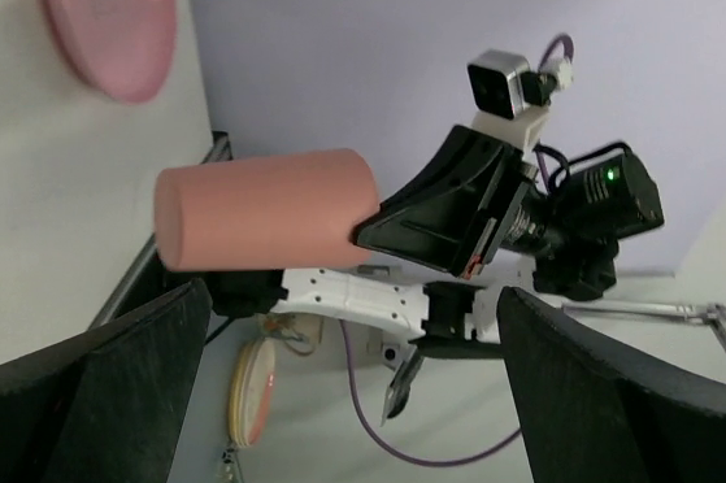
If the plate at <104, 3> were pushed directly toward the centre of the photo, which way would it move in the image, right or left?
Right

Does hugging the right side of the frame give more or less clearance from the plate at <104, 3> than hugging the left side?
More

